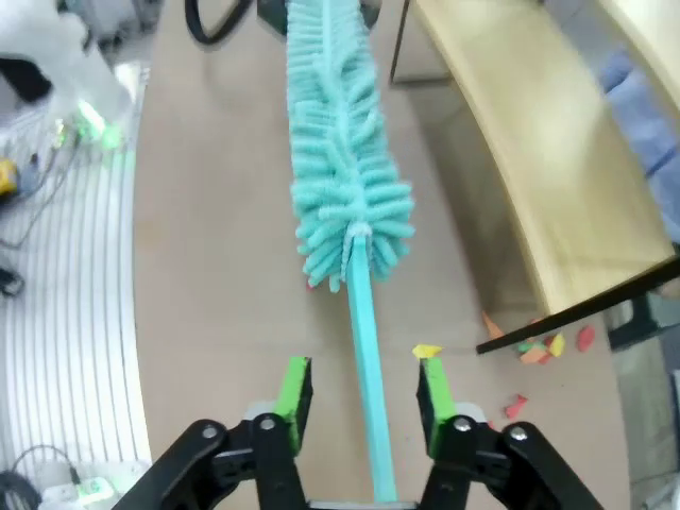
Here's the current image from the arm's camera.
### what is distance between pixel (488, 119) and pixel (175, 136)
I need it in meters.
Around 0.420 m.

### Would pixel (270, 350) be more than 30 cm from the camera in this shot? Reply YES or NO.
YES.

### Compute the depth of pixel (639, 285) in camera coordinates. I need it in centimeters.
Around 16.7 cm.

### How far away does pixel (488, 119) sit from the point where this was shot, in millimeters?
Around 327 mm.

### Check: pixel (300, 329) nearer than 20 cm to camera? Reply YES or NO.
NO.

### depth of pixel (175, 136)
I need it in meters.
Around 0.502 m.

